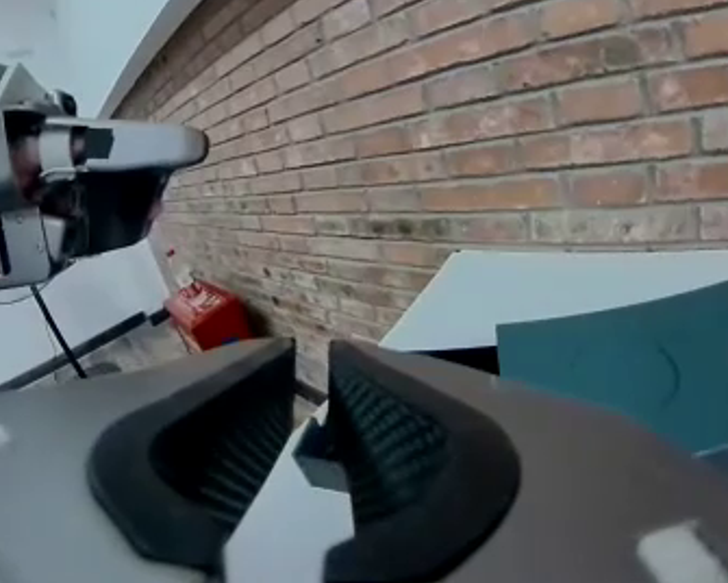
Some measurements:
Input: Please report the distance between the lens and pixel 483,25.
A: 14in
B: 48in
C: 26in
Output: A
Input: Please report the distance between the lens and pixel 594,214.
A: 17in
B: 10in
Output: A
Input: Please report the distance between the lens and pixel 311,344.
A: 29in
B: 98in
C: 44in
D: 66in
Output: C
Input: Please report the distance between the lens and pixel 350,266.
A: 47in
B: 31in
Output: B
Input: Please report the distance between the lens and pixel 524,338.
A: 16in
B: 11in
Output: B
